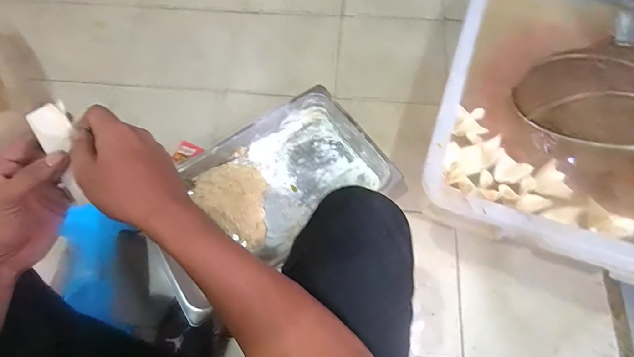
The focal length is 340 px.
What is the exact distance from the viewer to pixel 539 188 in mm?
578

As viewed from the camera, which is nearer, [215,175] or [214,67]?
[215,175]

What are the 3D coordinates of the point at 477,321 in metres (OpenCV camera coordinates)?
(0.331, 0.294, 0.710)

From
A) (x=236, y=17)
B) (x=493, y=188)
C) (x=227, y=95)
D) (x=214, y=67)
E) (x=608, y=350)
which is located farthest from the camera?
(x=214, y=67)

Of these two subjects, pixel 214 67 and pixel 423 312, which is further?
pixel 214 67

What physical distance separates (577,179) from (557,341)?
333mm

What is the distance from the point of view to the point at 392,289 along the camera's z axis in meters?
0.357

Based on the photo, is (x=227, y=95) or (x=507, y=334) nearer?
(x=507, y=334)

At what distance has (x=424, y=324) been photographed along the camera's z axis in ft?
2.243

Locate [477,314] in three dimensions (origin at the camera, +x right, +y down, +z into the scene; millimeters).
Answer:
(332, 283, 715)

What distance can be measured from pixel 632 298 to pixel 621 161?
1.123 ft

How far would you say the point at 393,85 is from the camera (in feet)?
3.842

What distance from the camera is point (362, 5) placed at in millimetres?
1113

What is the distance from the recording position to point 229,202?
2.603ft

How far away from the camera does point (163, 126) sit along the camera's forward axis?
3.463 ft

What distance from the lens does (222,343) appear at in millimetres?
667

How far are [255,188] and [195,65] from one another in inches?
32.12

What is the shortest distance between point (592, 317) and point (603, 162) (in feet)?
1.078

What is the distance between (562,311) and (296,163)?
659 mm

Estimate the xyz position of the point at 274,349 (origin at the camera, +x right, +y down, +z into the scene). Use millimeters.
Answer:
(-31, 126, 254)

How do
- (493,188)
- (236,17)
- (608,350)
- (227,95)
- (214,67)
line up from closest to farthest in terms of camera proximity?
(493,188) → (608,350) → (227,95) → (236,17) → (214,67)

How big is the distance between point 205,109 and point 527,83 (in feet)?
2.698

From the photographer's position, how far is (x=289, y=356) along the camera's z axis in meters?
0.253
